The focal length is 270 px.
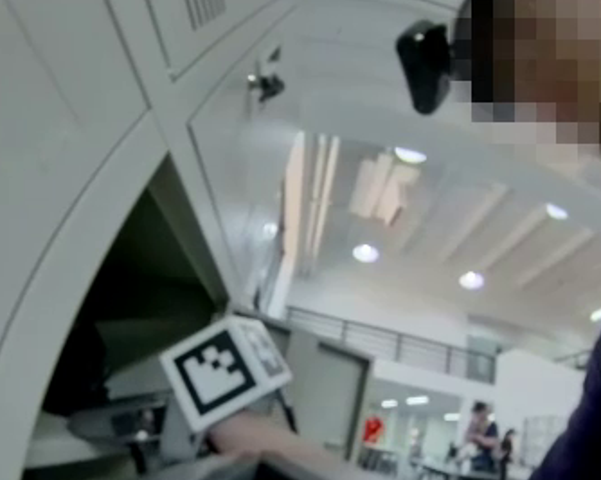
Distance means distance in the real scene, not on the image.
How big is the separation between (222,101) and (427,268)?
589.8 cm

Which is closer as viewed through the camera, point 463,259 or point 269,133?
point 269,133

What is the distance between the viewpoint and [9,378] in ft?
0.196

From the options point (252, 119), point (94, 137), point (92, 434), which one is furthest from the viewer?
point (252, 119)

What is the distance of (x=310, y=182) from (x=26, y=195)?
4.384m

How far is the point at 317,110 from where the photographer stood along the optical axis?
1456mm

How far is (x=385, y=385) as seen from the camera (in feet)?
14.898

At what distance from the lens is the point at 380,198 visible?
4.490 metres

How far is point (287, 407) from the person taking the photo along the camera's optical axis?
0.203m

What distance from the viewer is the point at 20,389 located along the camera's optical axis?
0.064 meters

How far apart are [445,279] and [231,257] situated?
594.1 centimetres

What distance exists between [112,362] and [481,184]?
15.181 ft

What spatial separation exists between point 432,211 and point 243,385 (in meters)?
4.780

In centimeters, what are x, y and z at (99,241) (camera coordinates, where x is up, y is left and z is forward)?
(0.4, 9.8, 11.6)

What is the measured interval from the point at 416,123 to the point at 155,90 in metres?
1.495

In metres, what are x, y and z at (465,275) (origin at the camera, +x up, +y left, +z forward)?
(-0.572, -3.337, 5.221)

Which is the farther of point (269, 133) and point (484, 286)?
point (484, 286)

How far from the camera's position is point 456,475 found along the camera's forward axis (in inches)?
87.18

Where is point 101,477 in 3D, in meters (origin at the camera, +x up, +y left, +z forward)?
(-0.331, 0.288, 0.227)

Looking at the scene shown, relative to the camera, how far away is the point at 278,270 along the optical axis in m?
5.124

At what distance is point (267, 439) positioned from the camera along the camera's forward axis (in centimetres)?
16.8

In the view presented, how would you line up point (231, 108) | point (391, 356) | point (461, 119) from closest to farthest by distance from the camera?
1. point (231, 108)
2. point (461, 119)
3. point (391, 356)

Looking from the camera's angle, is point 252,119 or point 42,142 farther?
point 252,119
